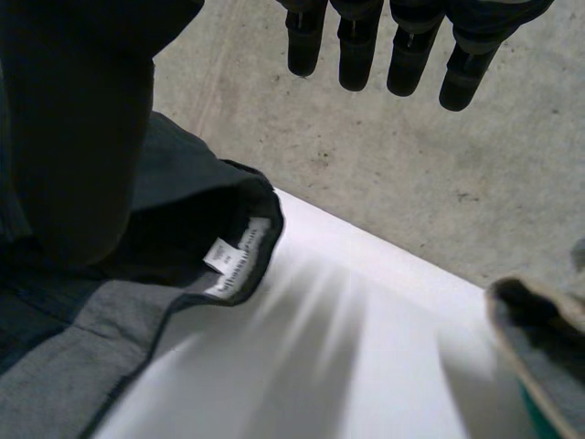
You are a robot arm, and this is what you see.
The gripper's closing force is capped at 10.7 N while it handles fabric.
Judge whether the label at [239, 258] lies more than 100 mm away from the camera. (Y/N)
Y.
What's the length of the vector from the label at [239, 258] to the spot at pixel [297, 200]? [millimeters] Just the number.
318
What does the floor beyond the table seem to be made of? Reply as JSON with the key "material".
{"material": "concrete"}
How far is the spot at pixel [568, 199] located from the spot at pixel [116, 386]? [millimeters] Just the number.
541
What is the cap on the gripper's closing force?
The gripper's closing force is capped at 10.7 N.
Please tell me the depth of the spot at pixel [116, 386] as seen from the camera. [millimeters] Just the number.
152
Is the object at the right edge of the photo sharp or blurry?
Blurry, out of focus
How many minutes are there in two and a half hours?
There are 150 minutes in two and a half hours.
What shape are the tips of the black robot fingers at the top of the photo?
Rounded, blunt ends
